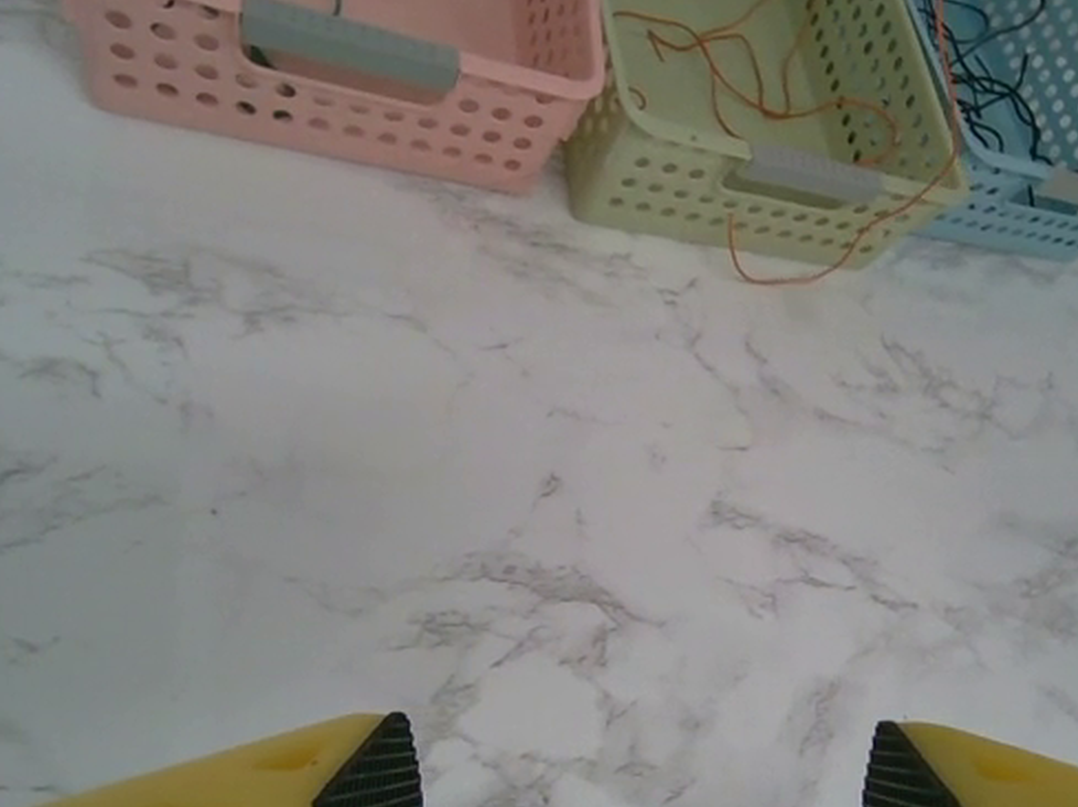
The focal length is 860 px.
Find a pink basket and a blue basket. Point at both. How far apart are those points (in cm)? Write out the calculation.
Pink basket: pixel (162, 29), depth ~ 32.5 cm
Blue basket: pixel (1028, 206), depth ~ 54.3 cm
Offset across the image ~ 43.1 cm
Depth offset = 54.3 - 32.5 = 21.8 cm
Distance = sqrt(offset across the image**2 + depth offset**2) = sqrt(43.1**2 + 21.8**2) = 48.3 cm
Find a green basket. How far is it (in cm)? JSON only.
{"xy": [655, 166], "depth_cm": 40.8}
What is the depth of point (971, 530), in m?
0.485
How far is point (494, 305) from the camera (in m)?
0.405
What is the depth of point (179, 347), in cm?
33.4
